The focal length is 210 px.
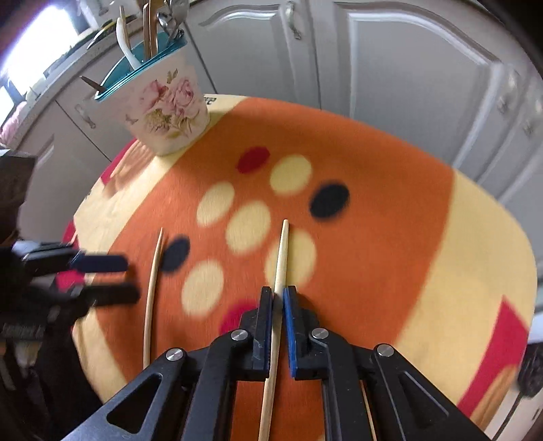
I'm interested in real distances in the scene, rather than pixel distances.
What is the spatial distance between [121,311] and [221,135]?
0.688ft

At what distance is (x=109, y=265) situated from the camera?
14.3 cm

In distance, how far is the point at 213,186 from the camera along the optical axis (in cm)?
17.8

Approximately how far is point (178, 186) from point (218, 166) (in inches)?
1.78

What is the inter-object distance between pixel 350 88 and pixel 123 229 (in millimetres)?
513

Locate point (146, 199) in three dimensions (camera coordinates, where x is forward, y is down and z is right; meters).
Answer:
(0.194, -0.044, -0.138)

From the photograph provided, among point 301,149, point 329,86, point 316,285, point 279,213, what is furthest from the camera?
point 329,86

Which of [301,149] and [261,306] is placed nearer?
[261,306]

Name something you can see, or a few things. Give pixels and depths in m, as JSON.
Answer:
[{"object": "floral cup", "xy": [163, 112], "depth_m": 0.162}]

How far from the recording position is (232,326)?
5.00 inches

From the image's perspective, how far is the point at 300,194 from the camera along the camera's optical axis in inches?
6.13

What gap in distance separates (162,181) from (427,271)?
0.840ft

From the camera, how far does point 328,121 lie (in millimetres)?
184

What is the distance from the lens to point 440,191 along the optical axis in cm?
13.2

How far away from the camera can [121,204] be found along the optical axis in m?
0.20

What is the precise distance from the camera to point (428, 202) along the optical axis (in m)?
0.13

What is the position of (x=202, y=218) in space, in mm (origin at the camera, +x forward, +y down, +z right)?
(166, -18, -59)

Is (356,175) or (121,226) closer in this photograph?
(356,175)
